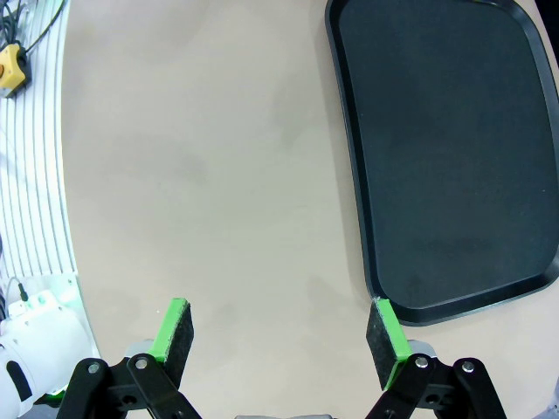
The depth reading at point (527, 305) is 27.8 centimeters.
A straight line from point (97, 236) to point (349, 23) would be 33.4 centimeters long.
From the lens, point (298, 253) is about 28.5 centimeters away.
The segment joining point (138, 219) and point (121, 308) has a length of 10.1 centimeters.
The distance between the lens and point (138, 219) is 29.0 centimeters.
